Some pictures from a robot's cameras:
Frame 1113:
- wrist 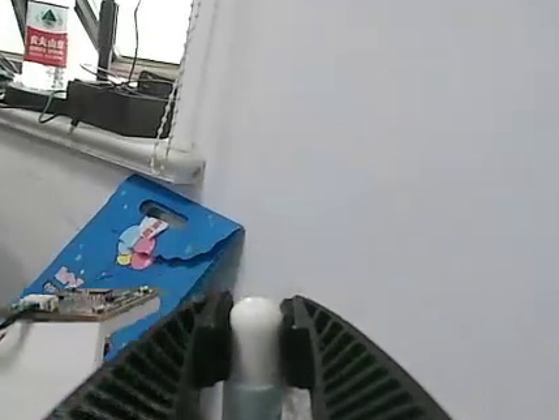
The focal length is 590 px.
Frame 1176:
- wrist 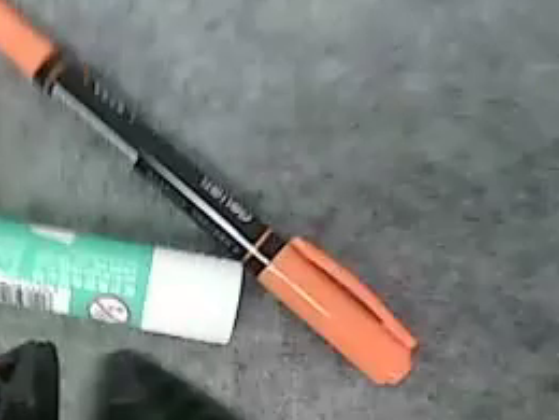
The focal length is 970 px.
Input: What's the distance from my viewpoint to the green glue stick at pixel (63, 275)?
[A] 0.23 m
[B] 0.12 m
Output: [A] 0.23 m
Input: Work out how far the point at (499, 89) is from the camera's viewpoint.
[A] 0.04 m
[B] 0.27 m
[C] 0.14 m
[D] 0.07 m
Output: [B] 0.27 m
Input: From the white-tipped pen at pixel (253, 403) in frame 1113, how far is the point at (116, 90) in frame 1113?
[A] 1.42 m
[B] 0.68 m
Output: [B] 0.68 m
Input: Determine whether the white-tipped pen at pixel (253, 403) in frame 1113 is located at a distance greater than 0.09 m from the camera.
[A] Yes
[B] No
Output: [A] Yes
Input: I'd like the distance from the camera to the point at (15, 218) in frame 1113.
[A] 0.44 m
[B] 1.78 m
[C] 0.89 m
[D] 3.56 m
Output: [C] 0.89 m
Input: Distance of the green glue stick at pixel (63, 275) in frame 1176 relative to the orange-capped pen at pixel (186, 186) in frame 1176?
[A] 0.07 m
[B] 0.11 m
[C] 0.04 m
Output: [C] 0.04 m
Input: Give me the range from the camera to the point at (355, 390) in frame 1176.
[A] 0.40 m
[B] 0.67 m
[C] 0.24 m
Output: [C] 0.24 m
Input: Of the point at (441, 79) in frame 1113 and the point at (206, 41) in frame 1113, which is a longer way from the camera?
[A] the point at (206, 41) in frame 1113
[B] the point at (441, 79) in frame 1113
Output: [A] the point at (206, 41) in frame 1113
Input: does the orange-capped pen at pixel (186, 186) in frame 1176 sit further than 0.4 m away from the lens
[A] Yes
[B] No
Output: [B] No
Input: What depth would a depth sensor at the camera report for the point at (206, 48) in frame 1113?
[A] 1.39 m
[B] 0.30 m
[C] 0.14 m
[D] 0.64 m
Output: [D] 0.64 m
